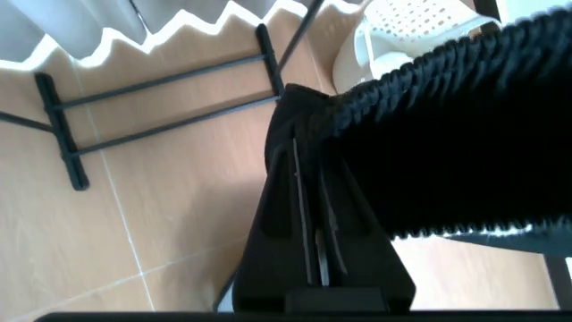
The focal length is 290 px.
What depth does the camera see point 126,50 at in centimeters? Tell me briefly. Around 106.2 cm.
Give me the range from the camera to point 263,103. I need it in centimeters. Answer in a sentence. The camera is 113.7 cm from point 263,103.
What is the distance between the camera and point 182,252 in centimeters? Tell me briefly. Approximately 103.0 cm.
Depth reading at point 169,194 in centimeters? Tell me briefly. 104.4 cm.
Camera-to-point 127,104 range in centimeters? Tell me briefly. Maybe 105.3 cm.
From where this photo was taken, how far away is point 212,76 in centimeters? Tell me briefly. Depth: 111.6 cm.
How far off is point 230,135 from whoever took this picture in centimeters? Answer in a sentence. Its depth is about 110.7 cm.
How far do you reckon point 212,76 is from point 263,103 in centimeters? Tell me briefly. roughly 21.7 cm
